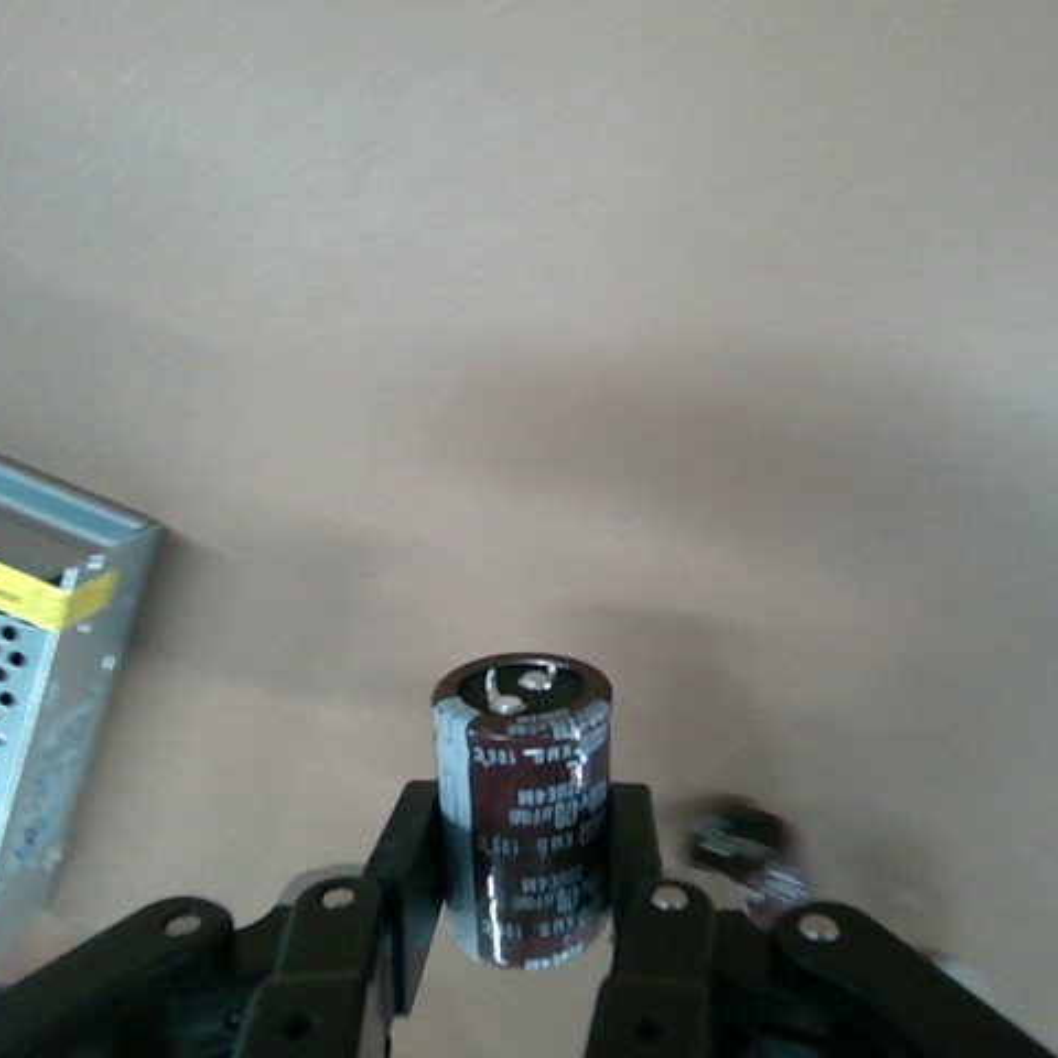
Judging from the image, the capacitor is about 53 mm long.
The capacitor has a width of 28 mm.
